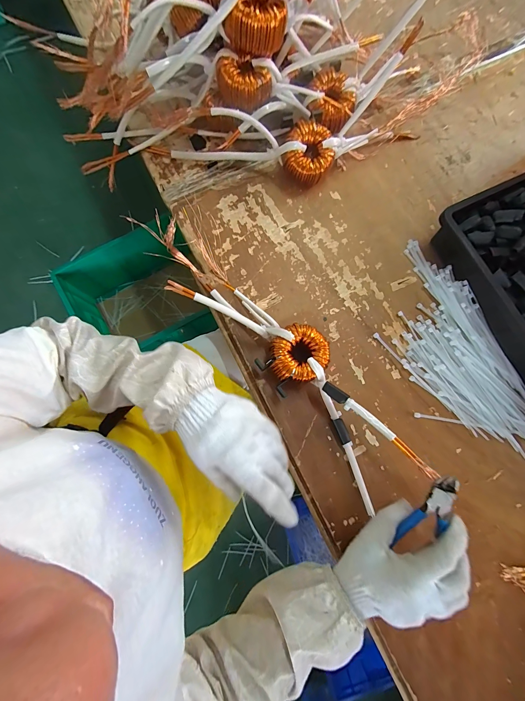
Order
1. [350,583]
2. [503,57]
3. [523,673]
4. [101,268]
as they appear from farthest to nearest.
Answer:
1. [101,268]
2. [503,57]
3. [523,673]
4. [350,583]

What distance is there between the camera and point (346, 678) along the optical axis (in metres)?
0.870

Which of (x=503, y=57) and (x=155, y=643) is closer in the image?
(x=155, y=643)

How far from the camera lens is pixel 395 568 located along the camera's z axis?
279mm

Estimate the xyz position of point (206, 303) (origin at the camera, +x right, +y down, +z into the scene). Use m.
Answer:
(-0.071, -0.059, 0.352)

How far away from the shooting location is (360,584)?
288 mm

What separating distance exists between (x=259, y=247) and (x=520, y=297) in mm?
362

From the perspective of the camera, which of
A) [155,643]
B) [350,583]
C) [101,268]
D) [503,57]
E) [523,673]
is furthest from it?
[101,268]

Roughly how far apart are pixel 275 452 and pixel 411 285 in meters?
0.324

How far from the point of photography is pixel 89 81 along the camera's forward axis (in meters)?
0.408

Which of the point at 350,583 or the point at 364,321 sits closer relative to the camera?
the point at 350,583

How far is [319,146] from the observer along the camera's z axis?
0.414 metres

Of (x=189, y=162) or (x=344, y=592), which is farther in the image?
(x=189, y=162)

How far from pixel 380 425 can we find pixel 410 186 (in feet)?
1.295

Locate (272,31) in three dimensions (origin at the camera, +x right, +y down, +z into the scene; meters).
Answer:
(0.013, -0.409, 0.355)

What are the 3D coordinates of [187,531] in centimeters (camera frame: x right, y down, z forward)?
(-11.4, 27.7, 42.4)

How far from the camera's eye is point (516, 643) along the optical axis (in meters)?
0.331

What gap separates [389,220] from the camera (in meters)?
0.444

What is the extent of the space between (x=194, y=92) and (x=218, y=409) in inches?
19.92

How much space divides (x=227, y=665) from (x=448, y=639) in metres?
0.268

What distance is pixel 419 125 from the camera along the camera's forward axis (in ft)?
1.561

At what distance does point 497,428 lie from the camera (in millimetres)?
377

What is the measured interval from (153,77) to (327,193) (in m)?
0.285
